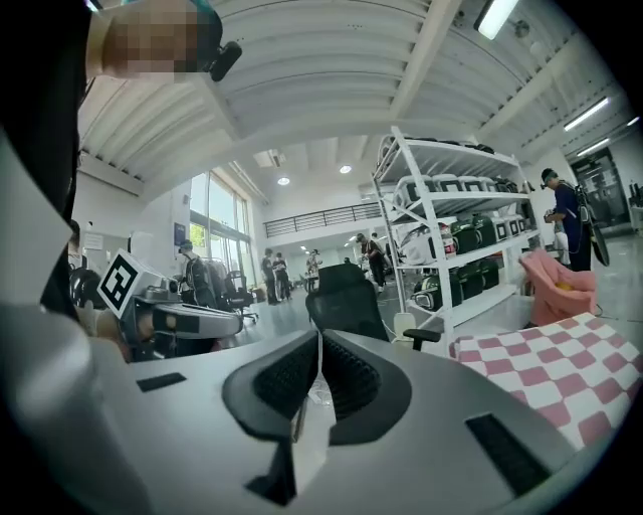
What depth would a depth sensor at the camera report for the surface at column 214, row 322? Give it in centimeters. Leave out the unit.
14
Tell me the distance between the surface at column 312, row 119 and the surface at column 250, row 237. Give it in centimeters. Leave out the unit.
506
Determine whether the surface at column 450, row 276 is positioned farther from the camera than the surface at column 309, row 194.
nope
The surface at column 442, row 316 from the surface at column 214, row 322, distance? Give it in centimeters. Leave out the unit.
116
Can you tell me which is farther away, the surface at column 273, row 260 or the surface at column 442, row 316?
surface at column 273, row 260
In terms of distance to the camera, which is greater: the surface at column 250, row 237 or the surface at column 312, row 119?
surface at column 250, row 237
